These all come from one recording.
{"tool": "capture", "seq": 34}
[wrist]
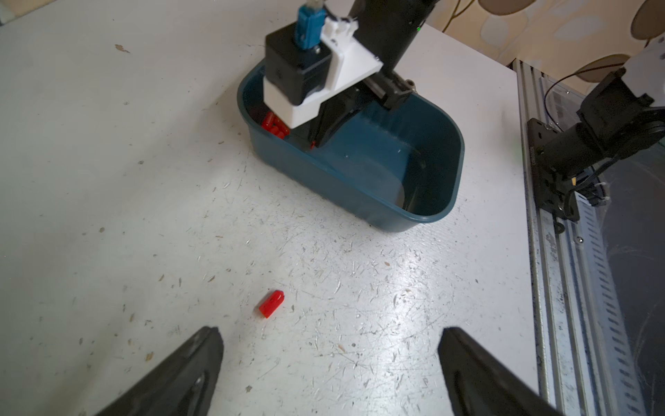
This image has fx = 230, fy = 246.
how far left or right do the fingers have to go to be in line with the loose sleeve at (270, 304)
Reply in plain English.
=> To line the gripper up with the loose sleeve at (270, 304), it needs to move 5.4 cm left.
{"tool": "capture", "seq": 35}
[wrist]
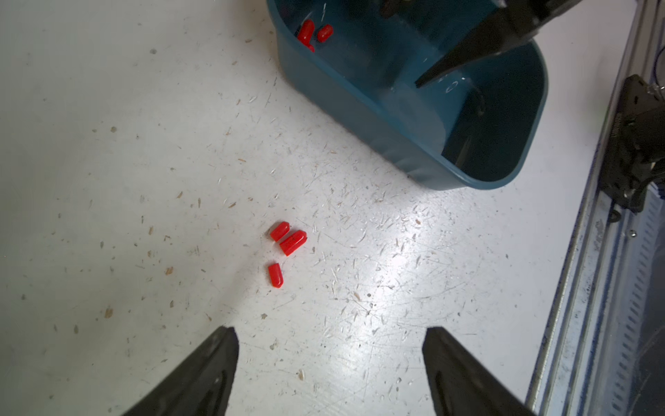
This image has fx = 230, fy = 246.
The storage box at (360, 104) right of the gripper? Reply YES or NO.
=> YES
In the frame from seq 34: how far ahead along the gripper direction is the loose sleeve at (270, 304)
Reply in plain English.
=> Ignoring sideways offset, the loose sleeve at (270, 304) is ahead of the fingertips along the gripper's pointing direction by 8.6 cm.
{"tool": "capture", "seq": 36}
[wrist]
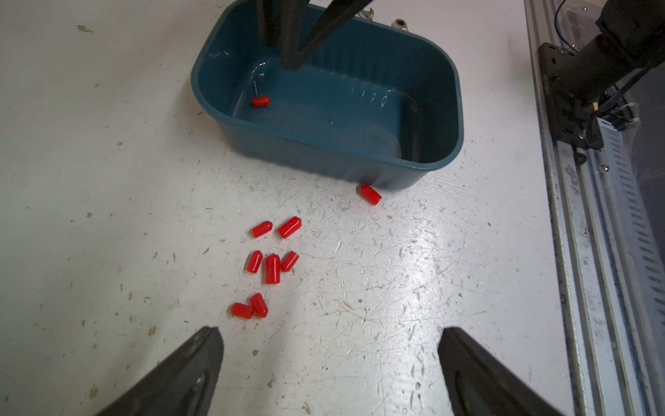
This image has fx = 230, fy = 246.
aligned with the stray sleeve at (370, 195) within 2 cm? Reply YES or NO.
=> NO
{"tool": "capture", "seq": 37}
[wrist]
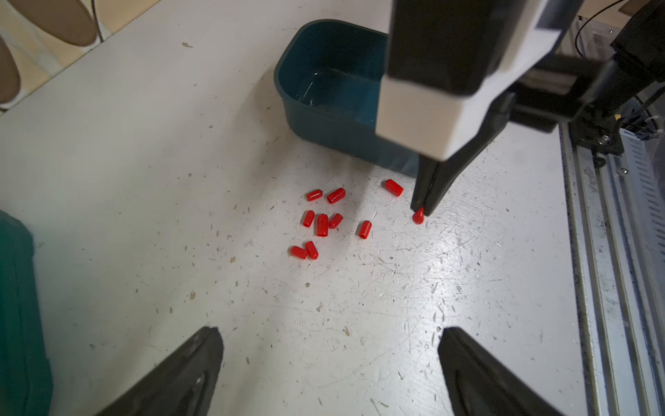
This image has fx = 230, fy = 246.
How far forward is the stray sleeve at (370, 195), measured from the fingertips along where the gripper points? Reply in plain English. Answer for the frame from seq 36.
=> Depth-wise, along the approach, the stray sleeve at (370, 195) lies in front of the fingers by 15.8 cm.
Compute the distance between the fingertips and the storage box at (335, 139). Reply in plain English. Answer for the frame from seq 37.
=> Straight-line range from the fingertips to the storage box at (335, 139): 22.3 cm.
